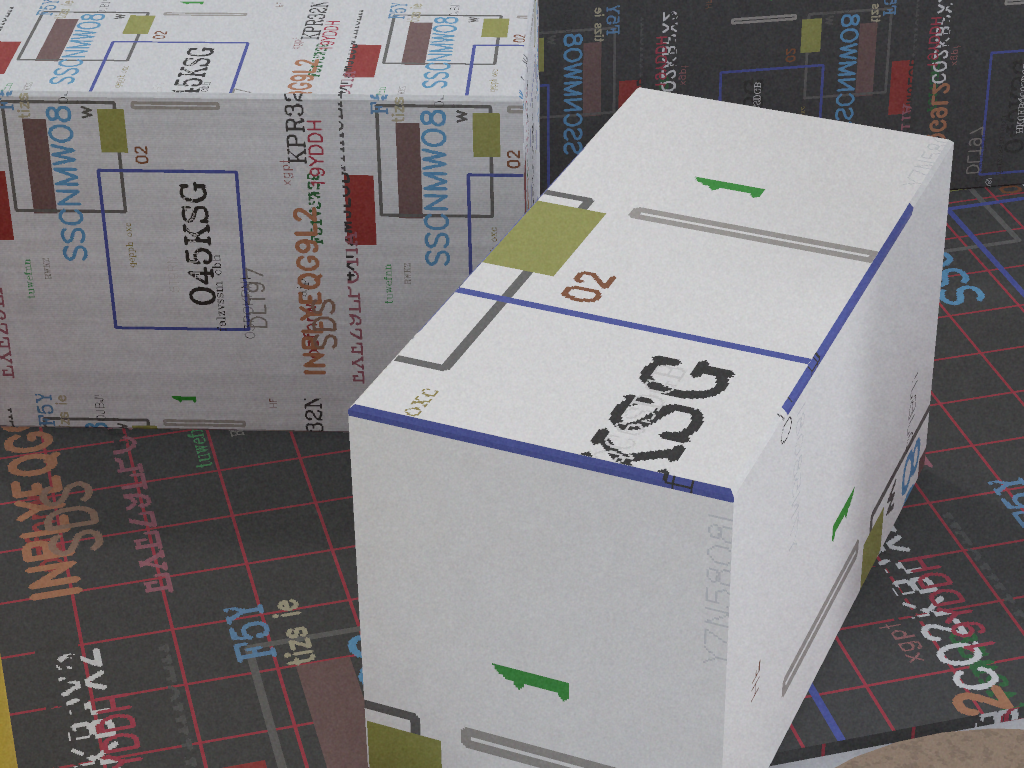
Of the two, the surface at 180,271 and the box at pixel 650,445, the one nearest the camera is the box at pixel 650,445.
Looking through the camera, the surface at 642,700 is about 377 mm away.
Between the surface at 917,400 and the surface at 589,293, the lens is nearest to the surface at 589,293.
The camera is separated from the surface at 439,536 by 377 mm.
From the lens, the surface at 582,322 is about 392 mm away.
